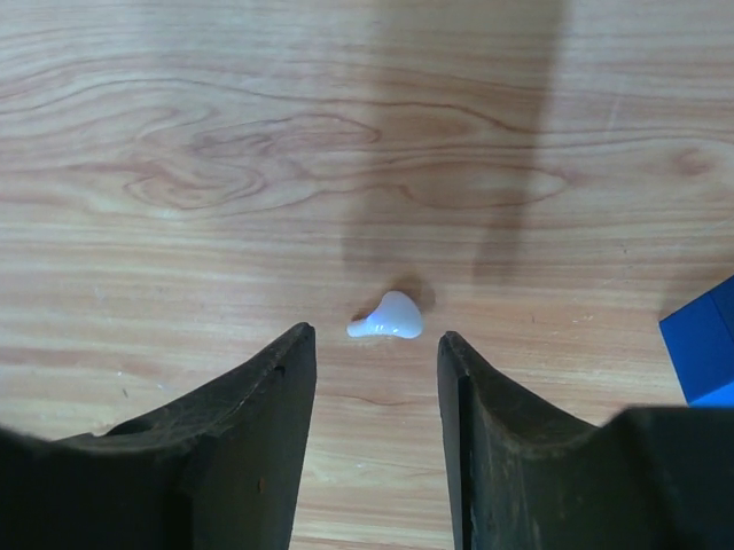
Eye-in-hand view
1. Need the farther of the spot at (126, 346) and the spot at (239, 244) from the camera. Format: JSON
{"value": "spot at (126, 346)"}
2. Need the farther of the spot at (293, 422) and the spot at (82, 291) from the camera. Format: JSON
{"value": "spot at (82, 291)"}
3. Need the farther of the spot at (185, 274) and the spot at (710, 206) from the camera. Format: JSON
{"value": "spot at (185, 274)"}
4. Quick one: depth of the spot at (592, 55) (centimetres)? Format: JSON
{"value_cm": 10.7}
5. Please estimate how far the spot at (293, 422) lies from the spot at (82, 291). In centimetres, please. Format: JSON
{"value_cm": 12.9}
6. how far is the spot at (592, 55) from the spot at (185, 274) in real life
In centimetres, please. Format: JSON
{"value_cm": 14.5}
